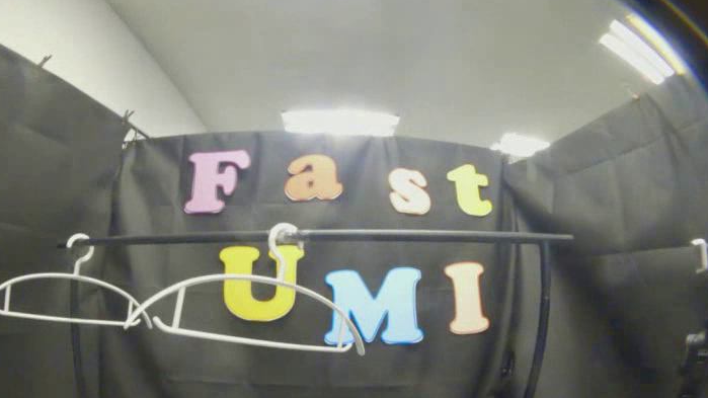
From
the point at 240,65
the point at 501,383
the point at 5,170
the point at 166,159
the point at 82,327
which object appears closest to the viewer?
the point at 5,170

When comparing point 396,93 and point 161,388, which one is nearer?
point 161,388

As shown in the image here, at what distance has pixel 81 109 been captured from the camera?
1.059 meters

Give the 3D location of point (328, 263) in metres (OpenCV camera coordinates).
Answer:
(-0.093, 0.278, 1.202)

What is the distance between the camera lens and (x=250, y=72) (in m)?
2.774

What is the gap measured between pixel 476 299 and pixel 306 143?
107.0 centimetres

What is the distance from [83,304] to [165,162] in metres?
0.846

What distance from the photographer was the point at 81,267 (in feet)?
2.972

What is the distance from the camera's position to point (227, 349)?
94.8 centimetres

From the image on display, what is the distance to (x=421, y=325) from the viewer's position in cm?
111.7

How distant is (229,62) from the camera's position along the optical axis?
261.8 centimetres

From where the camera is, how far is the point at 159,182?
1315 mm

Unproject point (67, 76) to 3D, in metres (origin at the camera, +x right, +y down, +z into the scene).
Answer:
(-1.446, -0.922, 1.152)

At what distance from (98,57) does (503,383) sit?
299.7 cm

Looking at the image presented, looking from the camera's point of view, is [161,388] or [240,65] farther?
[240,65]

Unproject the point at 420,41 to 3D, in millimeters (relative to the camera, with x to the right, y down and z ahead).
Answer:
(653, -1522, 2393)

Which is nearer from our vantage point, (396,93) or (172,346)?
(172,346)

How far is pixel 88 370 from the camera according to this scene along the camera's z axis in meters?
0.748

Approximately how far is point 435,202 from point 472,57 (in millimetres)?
1941

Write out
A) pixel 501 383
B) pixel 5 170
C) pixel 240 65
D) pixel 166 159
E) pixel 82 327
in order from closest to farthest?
pixel 5 170
pixel 82 327
pixel 501 383
pixel 166 159
pixel 240 65

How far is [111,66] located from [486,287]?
2623mm

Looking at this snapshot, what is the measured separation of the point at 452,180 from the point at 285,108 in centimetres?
233.8

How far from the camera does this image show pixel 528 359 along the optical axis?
1.014 metres
